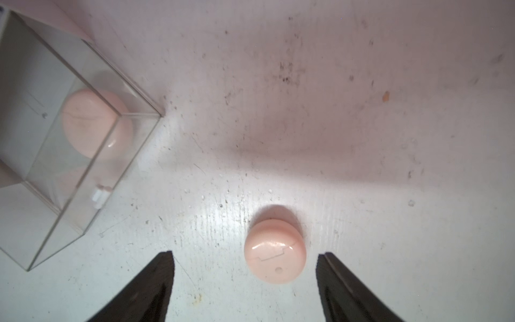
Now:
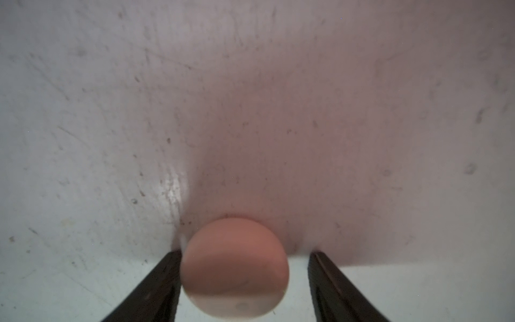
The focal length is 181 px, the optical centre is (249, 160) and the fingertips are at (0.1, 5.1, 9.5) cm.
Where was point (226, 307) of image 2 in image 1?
[269, 270]
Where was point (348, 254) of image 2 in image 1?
[344, 253]
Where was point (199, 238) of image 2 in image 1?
[253, 229]
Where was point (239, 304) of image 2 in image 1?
[277, 268]
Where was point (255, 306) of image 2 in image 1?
[286, 271]
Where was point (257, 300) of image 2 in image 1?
[287, 266]
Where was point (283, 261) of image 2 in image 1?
[303, 246]
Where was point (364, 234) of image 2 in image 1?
[353, 239]
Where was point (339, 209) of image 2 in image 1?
[336, 221]
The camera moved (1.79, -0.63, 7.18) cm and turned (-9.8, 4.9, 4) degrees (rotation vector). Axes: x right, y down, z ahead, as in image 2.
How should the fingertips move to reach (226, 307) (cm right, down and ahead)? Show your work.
Match in image 1: (269, 270)
Lens distortion: small
Corrected for the turn = (269, 270) rotated by (9.8, -4.9, -4) degrees = (258, 230)
Disparity in y = 230 - 307 = -77 px
Pixels from centre = 230 - 160 = 70 px
Depth = (focal length * move down - pixels from centre * move ahead) / disparity = (181 * (-0.63) - 70 * 7.18) / (-77) = (-114.03 - 502.6) / (-77) = -616.63 / (-77) = 8.0 cm
Right of the camera ≈ -1.0 cm
Down from the camera ≈ 6.1 cm
From the fingertips = (right, down, depth) - fingertips = (-1.0, 6.1, 8.0) - (0.1, 5.1, 9.5) = (-1.1, 1.0, -1.5) cm
Between the fingers? yes
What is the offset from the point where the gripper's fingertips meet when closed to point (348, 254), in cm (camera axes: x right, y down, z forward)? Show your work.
Match in image 1: (344, 253)
Lens distortion: small
Corrected for the turn = (344, 253) rotated by (9.8, -4.9, -4) degrees = (324, 208)
Disparity in y = 208 - 254 = -46 px
Pixels from centre = 208 - 160 = 48 px
Depth = (focal length * move down - pixels from centre * move ahead) / disparity = (181 * (-0.63) - 48 * 7.18) / (-46) = (-114.03 - 344.64) / (-46) = -458.67 / (-46) = 10.0 cm
Right of the camera ≈ 5.5 cm
Down from the camera ≈ 4.9 cm
From the fingertips = (right, down, depth) - fingertips = (5.5, 4.9, 10.0) - (0.1, 5.1, 9.5) = (5.4, -0.2, 0.5) cm
Between the fingers? no
